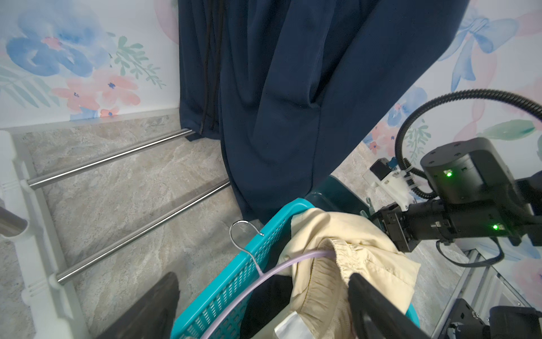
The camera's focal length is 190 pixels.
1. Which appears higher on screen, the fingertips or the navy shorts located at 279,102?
The navy shorts located at 279,102 is higher in the shot.
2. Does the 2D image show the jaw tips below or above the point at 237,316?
In the 2D image, the jaw tips are above the point at 237,316.
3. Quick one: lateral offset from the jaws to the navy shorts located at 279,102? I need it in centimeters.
About 1.5cm right.
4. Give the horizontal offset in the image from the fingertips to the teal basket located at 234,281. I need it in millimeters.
Probably 45mm left.
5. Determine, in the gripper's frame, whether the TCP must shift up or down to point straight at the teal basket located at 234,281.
Move the gripper down.
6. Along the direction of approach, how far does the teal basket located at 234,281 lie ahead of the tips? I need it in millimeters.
110mm forward.
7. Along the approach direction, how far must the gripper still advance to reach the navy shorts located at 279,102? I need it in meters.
0.177m forward.
